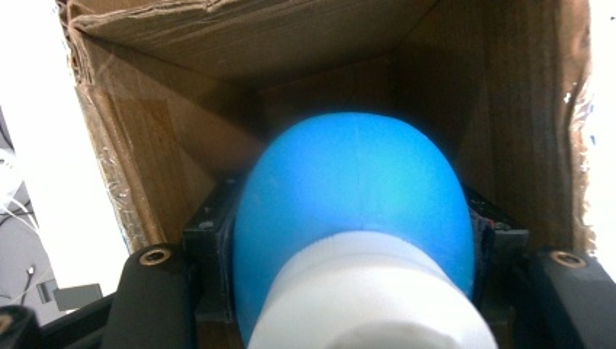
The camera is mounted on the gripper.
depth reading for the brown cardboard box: 4.0 inches
